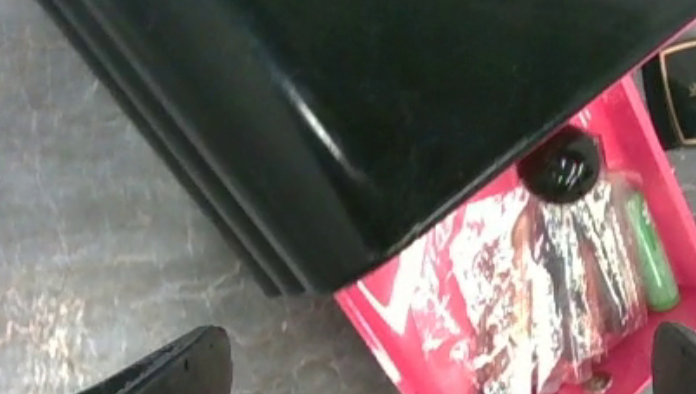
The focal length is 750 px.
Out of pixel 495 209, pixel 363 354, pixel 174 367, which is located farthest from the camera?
pixel 363 354

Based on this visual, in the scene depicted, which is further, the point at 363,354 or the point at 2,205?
the point at 363,354

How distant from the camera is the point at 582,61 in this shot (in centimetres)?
23.8

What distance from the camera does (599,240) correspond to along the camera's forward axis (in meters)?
0.36

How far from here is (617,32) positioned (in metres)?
0.24

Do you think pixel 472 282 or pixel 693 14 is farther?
pixel 472 282

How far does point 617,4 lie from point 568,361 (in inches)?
7.55

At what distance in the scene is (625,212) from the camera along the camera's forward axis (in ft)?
1.19

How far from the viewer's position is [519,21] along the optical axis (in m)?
0.23

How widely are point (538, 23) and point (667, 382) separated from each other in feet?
0.46

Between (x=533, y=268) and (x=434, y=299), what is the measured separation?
0.05 meters

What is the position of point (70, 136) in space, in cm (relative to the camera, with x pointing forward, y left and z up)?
(38.0, 13.0, 2.8)

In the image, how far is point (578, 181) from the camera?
0.26 metres

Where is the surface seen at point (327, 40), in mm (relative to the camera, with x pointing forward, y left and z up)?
(220, 5, 44)

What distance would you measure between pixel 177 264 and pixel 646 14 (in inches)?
9.74

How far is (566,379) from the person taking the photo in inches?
14.41

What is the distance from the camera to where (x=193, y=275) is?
383 mm

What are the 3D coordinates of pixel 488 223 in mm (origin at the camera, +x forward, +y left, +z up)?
(338, -65, -12)

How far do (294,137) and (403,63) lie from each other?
0.128 feet

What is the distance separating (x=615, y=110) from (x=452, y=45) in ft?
0.51

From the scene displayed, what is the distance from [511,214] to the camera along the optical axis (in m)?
0.34

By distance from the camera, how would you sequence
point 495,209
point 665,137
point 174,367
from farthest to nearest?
point 665,137, point 495,209, point 174,367
